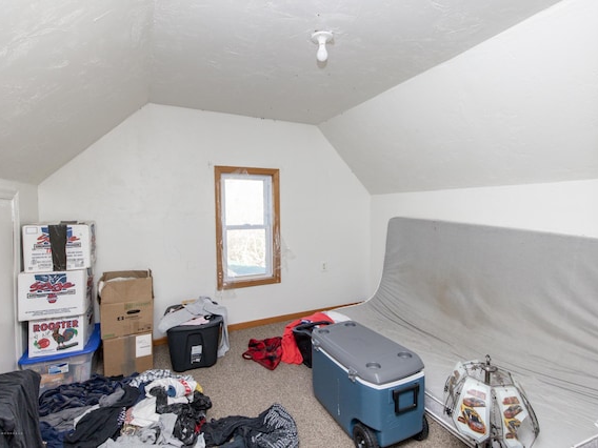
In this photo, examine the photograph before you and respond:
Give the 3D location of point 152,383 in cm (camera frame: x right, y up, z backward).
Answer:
(-100, -109, -207)

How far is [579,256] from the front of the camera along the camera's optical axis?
1.87 metres

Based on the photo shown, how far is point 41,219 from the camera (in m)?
2.58

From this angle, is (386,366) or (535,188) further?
(535,188)

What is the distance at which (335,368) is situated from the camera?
6.07 feet

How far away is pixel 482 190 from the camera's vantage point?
8.37 feet

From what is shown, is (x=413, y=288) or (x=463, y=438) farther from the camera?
(x=413, y=288)

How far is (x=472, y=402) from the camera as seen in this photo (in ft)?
4.27

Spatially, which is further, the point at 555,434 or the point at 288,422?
the point at 288,422

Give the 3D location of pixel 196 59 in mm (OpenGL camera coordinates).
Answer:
(-697, 1120, -2060)

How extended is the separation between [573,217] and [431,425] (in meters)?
1.62

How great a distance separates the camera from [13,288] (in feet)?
6.72

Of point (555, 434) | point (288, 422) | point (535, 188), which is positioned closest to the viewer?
point (555, 434)

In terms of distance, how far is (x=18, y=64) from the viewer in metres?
1.18

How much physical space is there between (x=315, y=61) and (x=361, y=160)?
62.6 inches

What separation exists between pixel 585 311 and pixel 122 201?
3.57 metres

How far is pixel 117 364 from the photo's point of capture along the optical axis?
2355 millimetres

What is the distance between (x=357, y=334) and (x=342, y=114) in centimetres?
218

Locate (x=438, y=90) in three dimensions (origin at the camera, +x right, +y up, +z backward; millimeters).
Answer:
(1001, 957, -2183)

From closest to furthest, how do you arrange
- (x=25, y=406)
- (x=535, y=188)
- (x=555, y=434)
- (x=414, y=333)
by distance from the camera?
(x=25, y=406)
(x=555, y=434)
(x=535, y=188)
(x=414, y=333)

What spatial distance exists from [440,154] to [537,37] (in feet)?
3.62

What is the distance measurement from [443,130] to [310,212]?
5.67ft

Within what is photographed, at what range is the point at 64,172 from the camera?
104 inches
